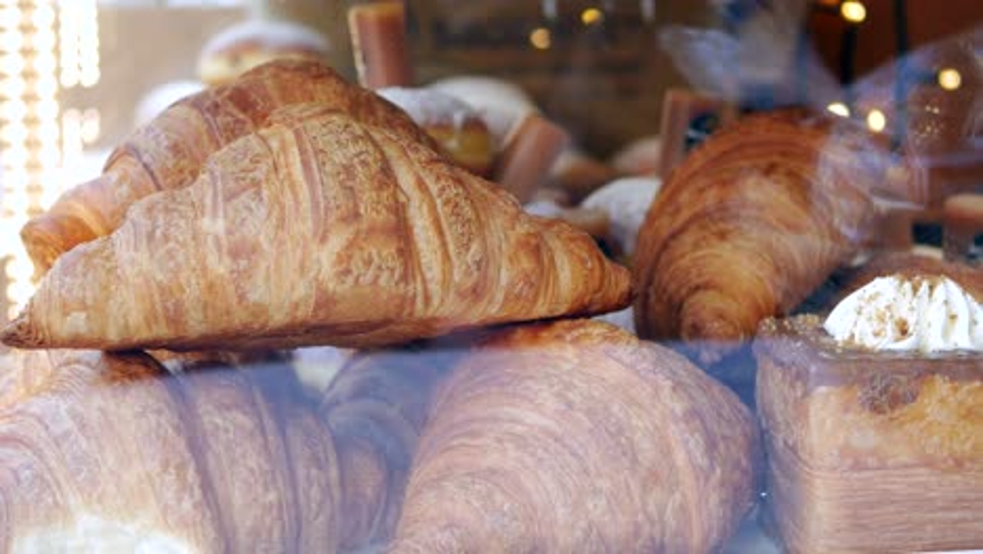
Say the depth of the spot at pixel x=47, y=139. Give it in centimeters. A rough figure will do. 55
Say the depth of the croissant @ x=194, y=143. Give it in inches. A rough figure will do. 22
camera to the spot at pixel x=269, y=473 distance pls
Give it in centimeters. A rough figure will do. 50
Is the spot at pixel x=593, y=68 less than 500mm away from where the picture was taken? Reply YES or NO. NO
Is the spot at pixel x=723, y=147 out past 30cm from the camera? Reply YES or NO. YES
